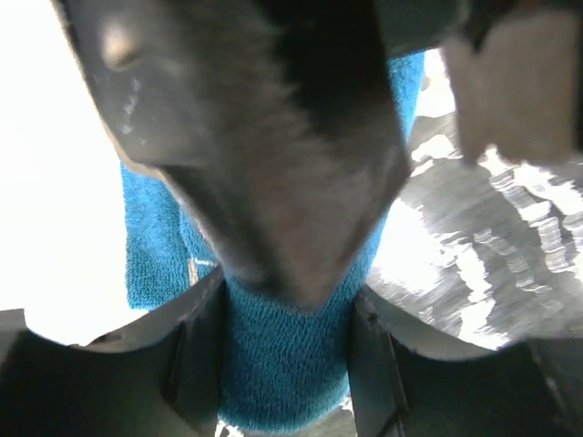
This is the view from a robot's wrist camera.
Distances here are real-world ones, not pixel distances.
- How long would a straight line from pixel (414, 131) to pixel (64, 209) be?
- 16.1cm
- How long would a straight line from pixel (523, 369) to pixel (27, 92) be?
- 18.9cm
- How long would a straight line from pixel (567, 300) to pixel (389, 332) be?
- 15.2cm
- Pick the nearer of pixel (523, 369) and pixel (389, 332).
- pixel (523, 369)
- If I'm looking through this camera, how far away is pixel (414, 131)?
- 15.5cm
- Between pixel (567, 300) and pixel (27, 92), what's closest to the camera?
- pixel (27, 92)
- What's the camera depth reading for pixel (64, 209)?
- 16.0cm
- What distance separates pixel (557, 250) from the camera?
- 16.9cm
